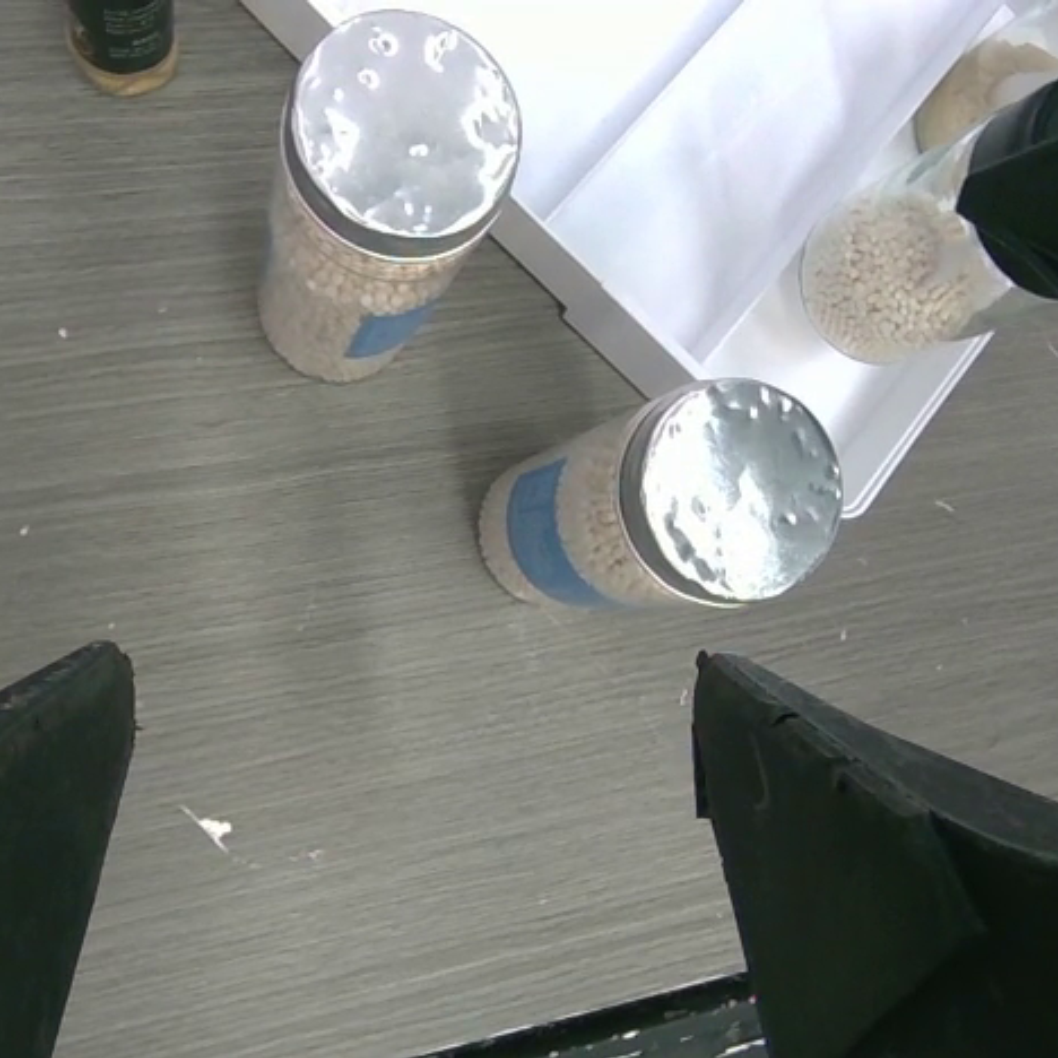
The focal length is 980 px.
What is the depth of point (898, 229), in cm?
32.7
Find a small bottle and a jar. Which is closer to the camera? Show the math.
Small bottle: pixel (125, 46), depth ≈ 33.0 cm
Jar: pixel (403, 111), depth ≈ 22.9 cm
Compare the depths: 22.9 < 33.0
Closer to the camera: jar
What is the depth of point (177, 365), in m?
0.361
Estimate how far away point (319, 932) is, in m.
0.362
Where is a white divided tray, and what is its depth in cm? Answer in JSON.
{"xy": [717, 111], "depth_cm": 41.1}
